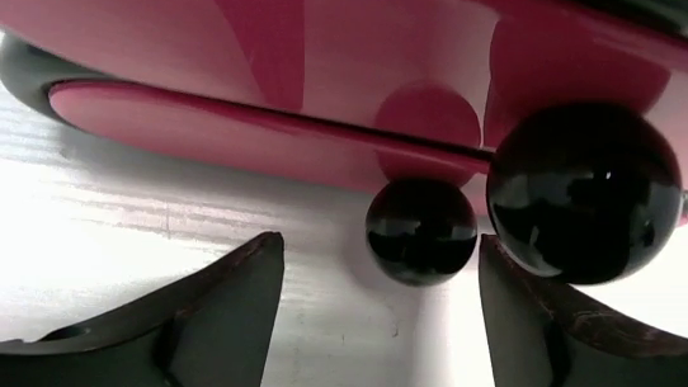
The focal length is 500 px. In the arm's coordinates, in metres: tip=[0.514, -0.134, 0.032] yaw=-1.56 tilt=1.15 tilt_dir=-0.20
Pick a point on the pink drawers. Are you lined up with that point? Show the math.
Pink drawers: pixel (317, 19)
Where the gripper would land, going straight down: (378, 244)
Gap right in the image: about -0.042 m
Gap up in the image: about 0.019 m
Image right, in the arm's axes = (cos(yaw), sin(yaw)) = (cos(-1.56), sin(-1.56)) = (0.011, -1.000)
Image up, in the arm's axes = (-sin(yaw), cos(yaw)) = (1.000, 0.011)
Move = gap right * image right + gap up * image up = -0.042 * (0.011, -1.000) + 0.019 * (1.000, 0.011) = (0.019, 0.042) m
Goal = tip + move = (0.514, -0.134) + (0.019, 0.042) = (0.533, -0.092) m
Distance to move = sqrt(0.019^2 + 0.042^2) = 0.046 m
Lined up (within 0.02 m)? 0.046 >= 0.02, so no
